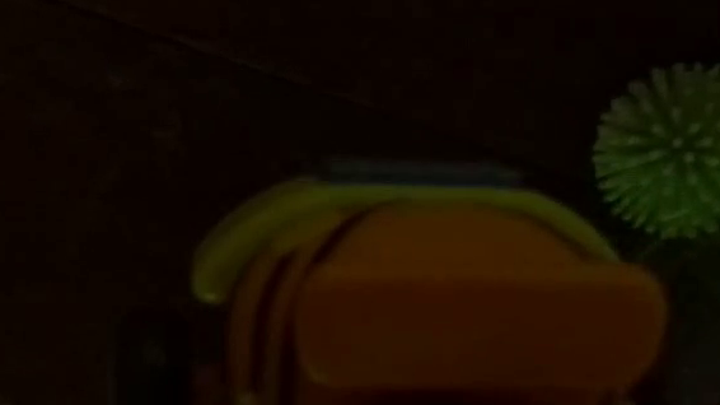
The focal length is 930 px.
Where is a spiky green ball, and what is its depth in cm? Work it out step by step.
Location: (690, 134)
Opposite edges: (688, 65), (688, 237)
Span in the image = 237 − 65 = 172 px
Physical span ≈ 3.9 cm
Distance from the camera = focal length × physical span ÷ span in the image = 930 × 3.9 ÷ 172 = 21.1 cm
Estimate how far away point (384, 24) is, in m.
0.219
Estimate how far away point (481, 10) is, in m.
0.218
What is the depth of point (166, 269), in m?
0.238
